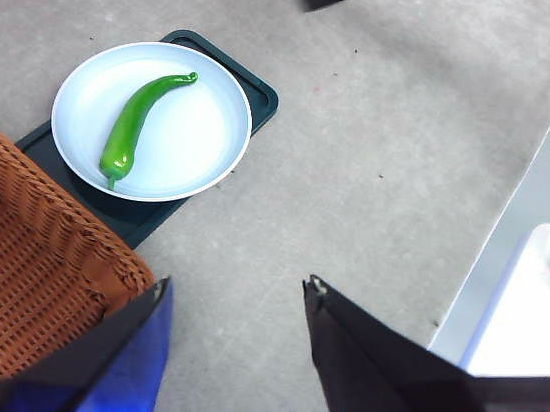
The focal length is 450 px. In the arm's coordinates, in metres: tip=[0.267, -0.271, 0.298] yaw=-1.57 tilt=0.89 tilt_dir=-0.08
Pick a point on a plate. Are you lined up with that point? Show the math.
Plate: at (203, 149)
Spot straight below the gripper: (208, 406)
Error right in the image ≈ -0.014 m
Error up in the image ≈ 0.248 m
Image right, in the arm's axes = (cos(yaw), sin(yaw)) = (cos(-1.57), sin(-1.57)) = (0.001, -1.000)
Image up, in the arm's axes = (-sin(yaw), cos(yaw)) = (1.000, 0.001)
Move = error right · image right + error up · image up = -0.014 · (0.001, -1.000) + 0.248 · (1.000, 0.001) = (0.248, 0.014) m
Target = tip + move = (0.267, -0.271) + (0.248, 0.014) = (0.515, -0.257) m
Length of the move = √(0.248² + 0.014²) = 0.248 m
Lined up (within 0.02 m)? 0.248 ≥ 0.02, so no
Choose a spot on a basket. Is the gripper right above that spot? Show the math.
Basket: at (3, 300)
Spot straight below the gripper: (208, 406)
Error right in the image ≈ -0.175 m
Error up in the image ≈ 0.078 m
Image right, in the arm's axes = (cos(yaw), sin(yaw)) = (cos(-1.57), sin(-1.57)) = (0.001, -1.000)
Image up, in the arm's axes = (-sin(yaw), cos(yaw)) = (1.000, 0.001)
Move = error right · image right + error up · image up = -0.175 · (0.001, -1.000) + 0.078 · (1.000, 0.001) = (0.078, 0.175) m
Target = tip + move = (0.267, -0.271) + (0.078, 0.175) = (0.345, -0.096) m
Length of the move = √(0.078² + 0.175²) = 0.192 m
Lined up (within 0.02 m)? 0.192 ≥ 0.02, so no
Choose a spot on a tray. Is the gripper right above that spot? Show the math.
Tray: at (253, 93)
Spot straight below the gripper: (208, 406)
Error right in the image ≈ 0.041 m
Error up in the image ≈ 0.331 m
Image right, in the arm's axes = (cos(yaw), sin(yaw)) = (cos(-1.57), sin(-1.57)) = (0.001, -1.000)
Image up, in the arm's axes = (-sin(yaw), cos(yaw)) = (1.000, 0.001)
Move = error right · image right + error up · image up = 0.041 · (0.001, -1.000) + 0.331 · (1.000, 0.001) = (0.331, -0.041) m
Target = tip + move = (0.267, -0.271) + (0.331, -0.041) = (0.598, -0.312) m
Length of the move = √(0.331² + (-0.041)²) = 0.334 m
Lined up (within 0.02 m)? 0.334 ≥ 0.02, so no
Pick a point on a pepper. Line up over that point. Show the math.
Pepper: at (139, 124)
Spot straight below the gripper: (208, 406)
Error right in the image ≈ -0.081 m
Error up in the image ≈ 0.263 m
Image right, in the arm's axes = (cos(yaw), sin(yaw)) = (cos(-1.57), sin(-1.57)) = (0.001, -1.000)
Image up, in the arm's axes = (-sin(yaw), cos(yaw)) = (1.000, 0.001)
Move = error right · image right + error up · image up = -0.081 · (0.001, -1.000) + 0.263 · (1.000, 0.001) = (0.263, 0.081) m
Target = tip + move = (0.267, -0.271) + (0.263, 0.081) = (0.530, -0.190) m
Length of the move = √(0.263² + 0.081²) = 0.275 m
Lined up before moving (within 0.02 m)? 0.275 ≥ 0.02, so no
